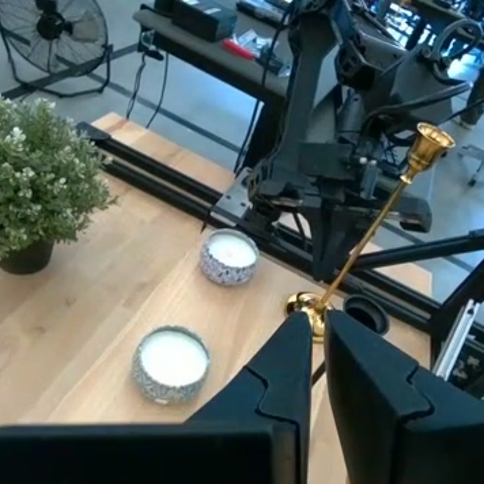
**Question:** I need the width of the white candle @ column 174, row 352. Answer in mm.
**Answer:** My estimate is 54 mm.

